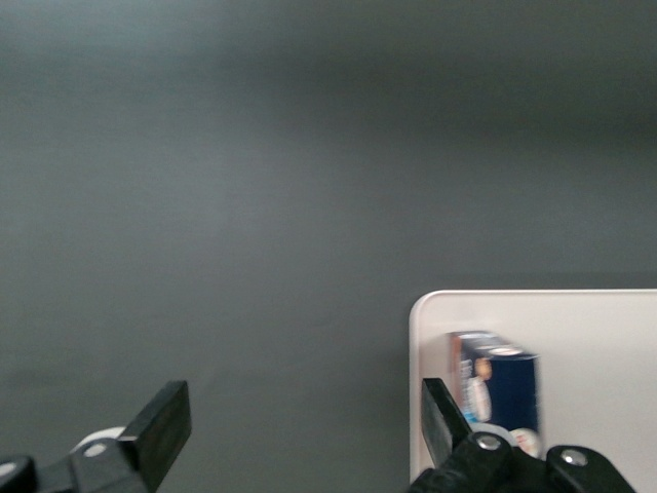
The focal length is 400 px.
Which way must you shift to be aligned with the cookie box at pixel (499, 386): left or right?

Right, that's it.

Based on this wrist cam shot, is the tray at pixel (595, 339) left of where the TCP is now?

no

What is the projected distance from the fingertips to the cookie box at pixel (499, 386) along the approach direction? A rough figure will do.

Estimated 16cm.

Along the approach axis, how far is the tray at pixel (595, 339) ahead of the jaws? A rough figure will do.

That'd be 28cm.

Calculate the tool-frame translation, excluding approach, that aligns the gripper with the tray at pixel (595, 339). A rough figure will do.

You'd move 32cm to the right and 10cm down.

